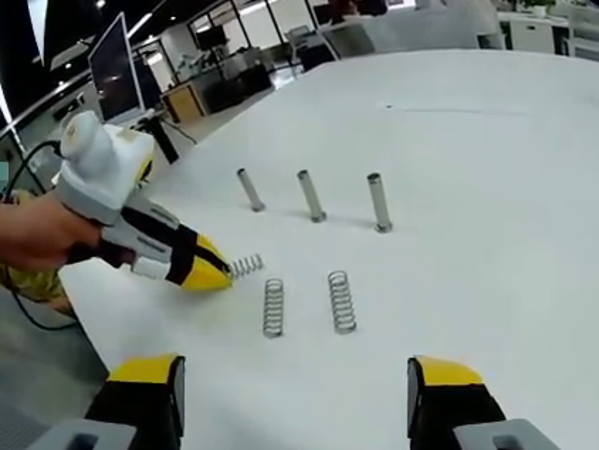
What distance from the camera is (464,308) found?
189mm

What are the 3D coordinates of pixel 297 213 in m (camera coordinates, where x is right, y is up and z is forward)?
(-0.002, 0.013, 0.349)

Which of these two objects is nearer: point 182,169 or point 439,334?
point 439,334

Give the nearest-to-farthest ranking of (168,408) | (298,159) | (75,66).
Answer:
1. (168,408)
2. (298,159)
3. (75,66)

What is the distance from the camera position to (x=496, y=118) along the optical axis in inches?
14.90

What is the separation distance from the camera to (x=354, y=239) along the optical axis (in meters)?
0.286

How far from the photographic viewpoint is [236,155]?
0.575 m

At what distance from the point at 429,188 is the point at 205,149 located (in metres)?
0.550

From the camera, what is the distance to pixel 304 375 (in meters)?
0.194

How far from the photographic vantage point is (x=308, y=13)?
479.4cm

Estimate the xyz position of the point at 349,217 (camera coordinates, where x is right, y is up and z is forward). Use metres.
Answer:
(0.053, 0.007, 0.312)

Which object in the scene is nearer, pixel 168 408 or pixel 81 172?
pixel 168 408

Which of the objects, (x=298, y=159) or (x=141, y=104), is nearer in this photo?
(x=298, y=159)

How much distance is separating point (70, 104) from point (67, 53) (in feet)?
3.441

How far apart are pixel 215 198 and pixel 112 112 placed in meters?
0.488

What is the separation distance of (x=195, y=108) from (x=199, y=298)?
200.37 inches

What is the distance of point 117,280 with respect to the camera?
0.374 meters

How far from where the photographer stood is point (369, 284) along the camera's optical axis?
0.239 meters

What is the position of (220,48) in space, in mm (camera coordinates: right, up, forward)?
(-1373, 3137, 4559)

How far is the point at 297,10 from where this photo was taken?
478.2 centimetres

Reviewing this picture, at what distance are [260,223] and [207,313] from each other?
0.129m

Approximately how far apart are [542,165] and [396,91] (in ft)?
1.305

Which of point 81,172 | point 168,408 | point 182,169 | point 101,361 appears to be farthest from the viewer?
point 182,169
